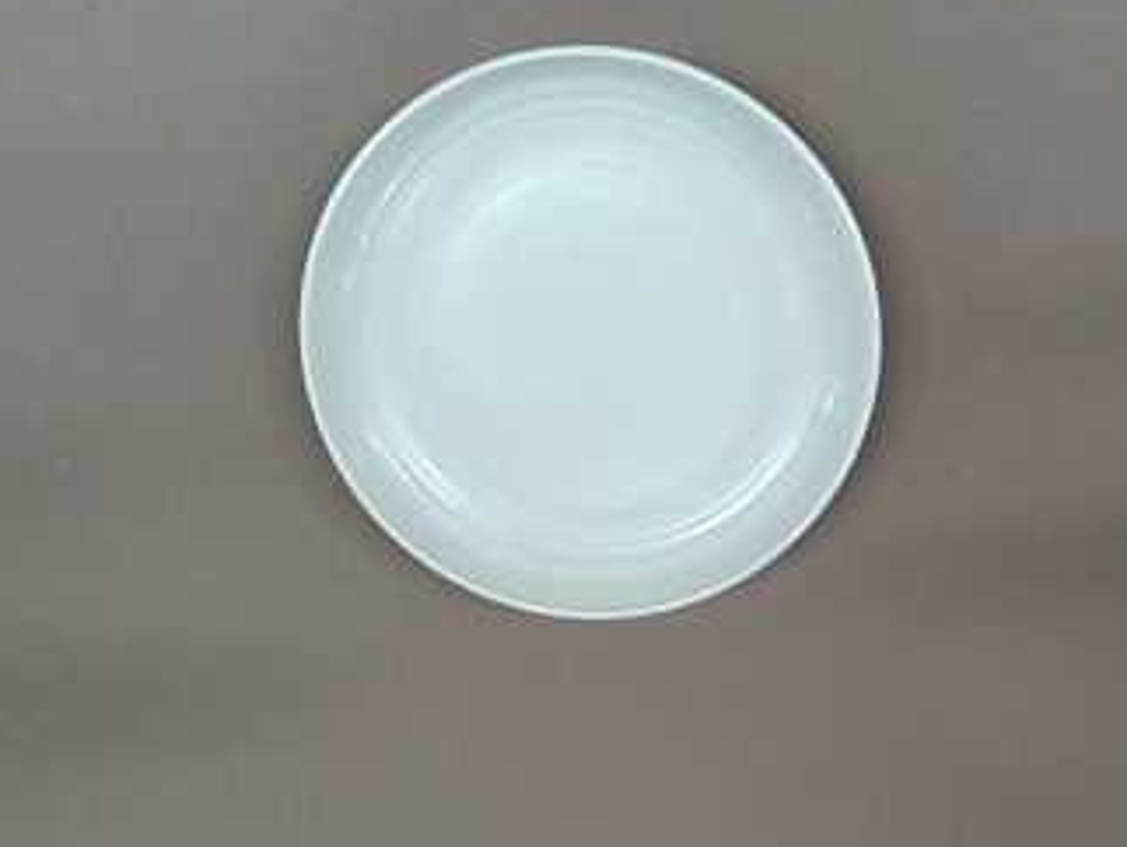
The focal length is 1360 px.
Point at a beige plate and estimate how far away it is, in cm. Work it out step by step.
Pixel: (593, 334)
Opposite edges: (299, 332), (880, 332)
Apparent span = 880 - 299 = 581 px
Actual span ≈ 19.8 cm
Depth = focal length * actual span / apparent span = 1360 * 19.8 / 581 = 46.3 cm
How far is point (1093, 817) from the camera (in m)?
0.552
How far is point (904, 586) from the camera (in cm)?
51.9
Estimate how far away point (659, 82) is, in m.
0.442
